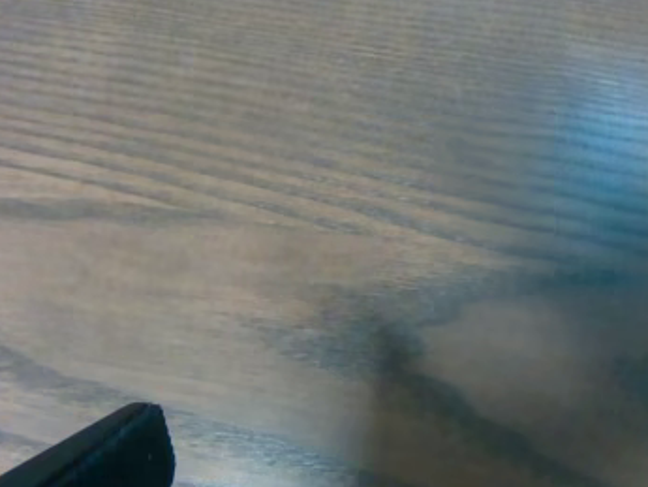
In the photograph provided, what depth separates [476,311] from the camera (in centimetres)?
19.6

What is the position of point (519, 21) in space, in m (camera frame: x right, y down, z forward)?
(0.079, -0.091, 0.236)

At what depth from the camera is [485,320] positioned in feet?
0.636

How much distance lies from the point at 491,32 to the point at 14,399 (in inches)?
8.36

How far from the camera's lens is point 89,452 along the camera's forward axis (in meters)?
0.086

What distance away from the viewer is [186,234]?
227 mm

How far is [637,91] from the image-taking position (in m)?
0.214

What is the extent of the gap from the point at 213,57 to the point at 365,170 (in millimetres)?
83

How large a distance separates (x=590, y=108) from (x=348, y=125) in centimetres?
9.2

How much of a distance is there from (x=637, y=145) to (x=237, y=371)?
0.524 ft

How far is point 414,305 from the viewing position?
0.201m

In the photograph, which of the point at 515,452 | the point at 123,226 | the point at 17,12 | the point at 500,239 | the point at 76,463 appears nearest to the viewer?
the point at 76,463

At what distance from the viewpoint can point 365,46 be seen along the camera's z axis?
24.5cm

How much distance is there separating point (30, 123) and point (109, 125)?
0.032 metres

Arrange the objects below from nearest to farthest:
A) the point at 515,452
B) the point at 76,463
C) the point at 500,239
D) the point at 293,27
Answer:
1. the point at 76,463
2. the point at 515,452
3. the point at 500,239
4. the point at 293,27

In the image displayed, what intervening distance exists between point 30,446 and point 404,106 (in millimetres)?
166

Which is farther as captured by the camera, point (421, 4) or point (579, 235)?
point (421, 4)

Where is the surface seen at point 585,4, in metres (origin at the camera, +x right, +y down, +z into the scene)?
(0.107, -0.099, 0.234)

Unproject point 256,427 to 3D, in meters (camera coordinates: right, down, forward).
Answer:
(-0.019, 0.056, 0.197)

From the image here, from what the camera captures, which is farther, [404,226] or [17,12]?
[17,12]

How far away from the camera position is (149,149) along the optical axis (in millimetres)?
244

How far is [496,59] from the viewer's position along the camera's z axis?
231 millimetres

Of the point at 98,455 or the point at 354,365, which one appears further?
the point at 354,365
